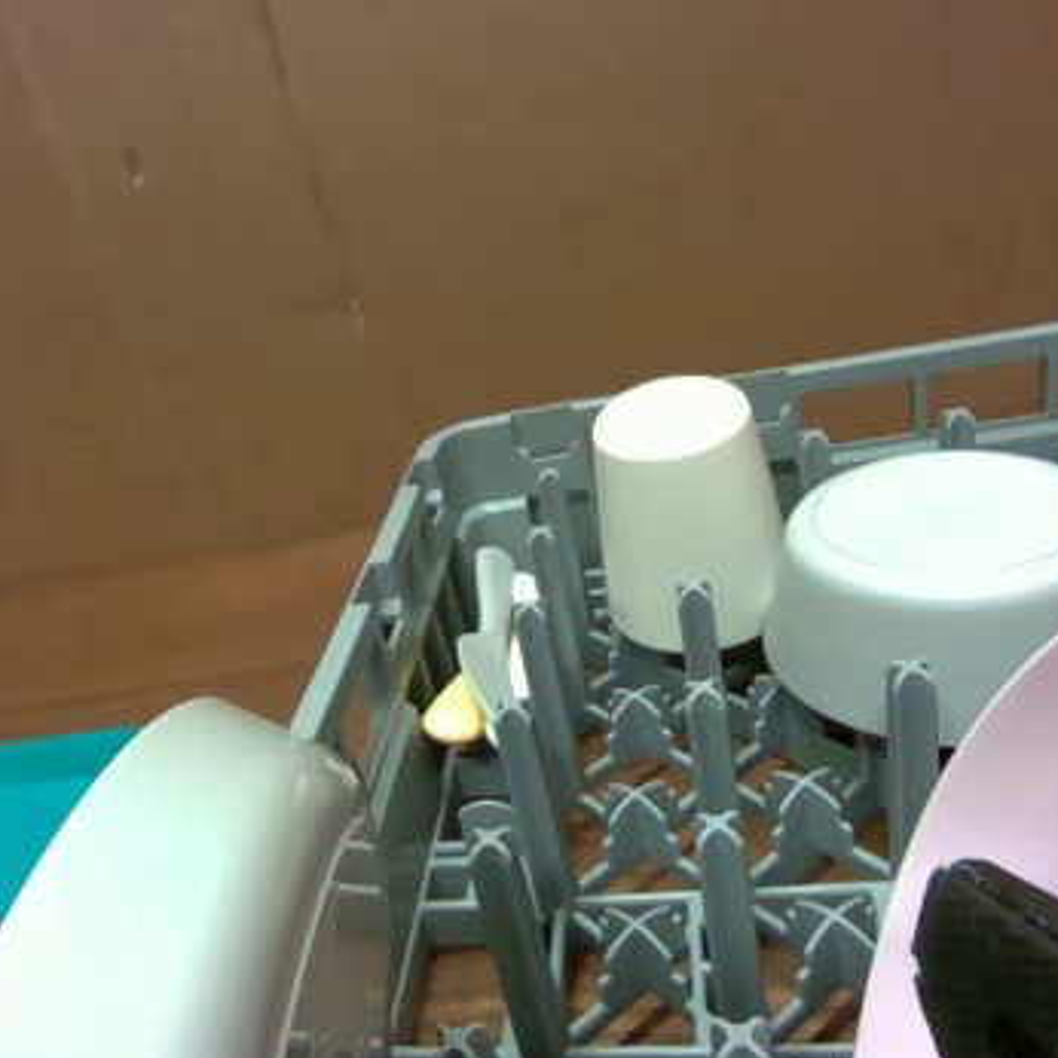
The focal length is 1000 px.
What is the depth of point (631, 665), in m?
0.393
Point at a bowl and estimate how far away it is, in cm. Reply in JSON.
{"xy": [955, 548], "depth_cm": 28.7}
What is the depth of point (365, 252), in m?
0.580
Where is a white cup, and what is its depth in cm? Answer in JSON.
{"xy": [689, 506], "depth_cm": 33.9}
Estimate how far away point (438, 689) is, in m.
0.384
